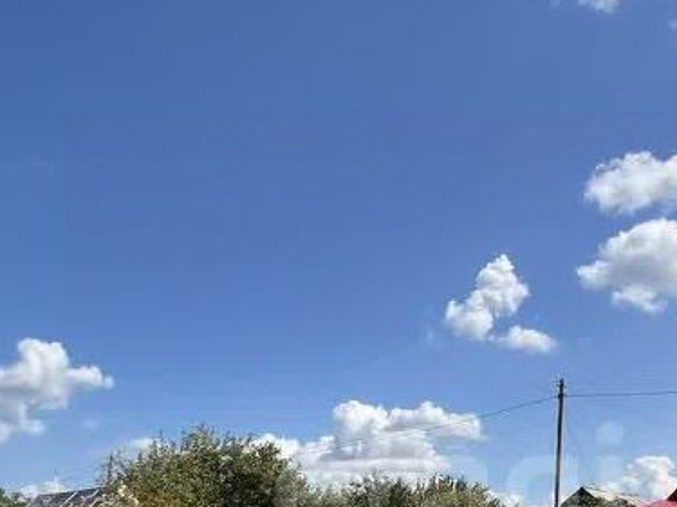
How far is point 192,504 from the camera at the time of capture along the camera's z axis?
23.8 metres

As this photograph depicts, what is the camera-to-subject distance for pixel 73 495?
42.1 m

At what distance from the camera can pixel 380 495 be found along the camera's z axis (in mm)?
30235

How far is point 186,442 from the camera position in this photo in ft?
104

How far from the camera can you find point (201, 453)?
3039 cm

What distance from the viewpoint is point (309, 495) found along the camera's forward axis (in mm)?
30384

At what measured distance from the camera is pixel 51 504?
4075 centimetres
